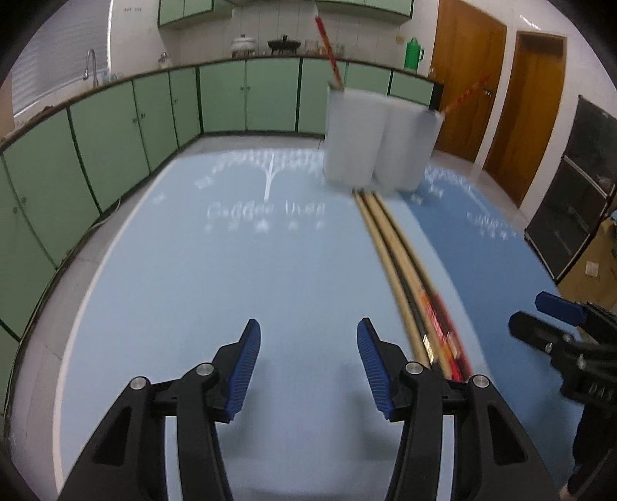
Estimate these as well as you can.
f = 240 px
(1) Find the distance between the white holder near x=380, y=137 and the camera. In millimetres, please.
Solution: 254 mm.
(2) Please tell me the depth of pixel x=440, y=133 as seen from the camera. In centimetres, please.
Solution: 210.0 cm.
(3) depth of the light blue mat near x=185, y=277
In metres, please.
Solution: 0.180 m.
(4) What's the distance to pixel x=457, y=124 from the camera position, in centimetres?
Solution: 196.5 cm.
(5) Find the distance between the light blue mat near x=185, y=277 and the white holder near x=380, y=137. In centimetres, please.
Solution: 26.6 cm.
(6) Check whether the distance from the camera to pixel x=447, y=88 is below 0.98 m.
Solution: No.
